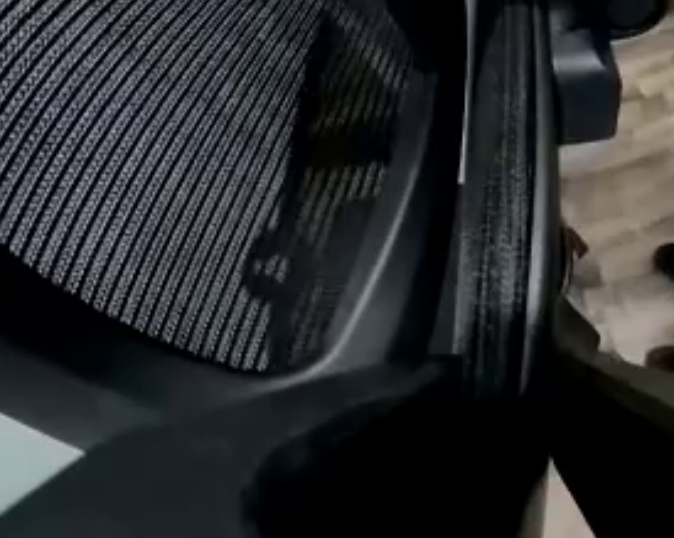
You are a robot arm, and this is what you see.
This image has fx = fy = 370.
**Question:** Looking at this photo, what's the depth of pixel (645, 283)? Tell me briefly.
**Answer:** 0.878 m.

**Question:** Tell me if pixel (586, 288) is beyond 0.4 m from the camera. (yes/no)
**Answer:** Yes.

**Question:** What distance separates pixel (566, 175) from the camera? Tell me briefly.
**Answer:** Around 1.118 m.

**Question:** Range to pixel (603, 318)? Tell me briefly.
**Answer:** It's roughly 0.952 m from the lens.

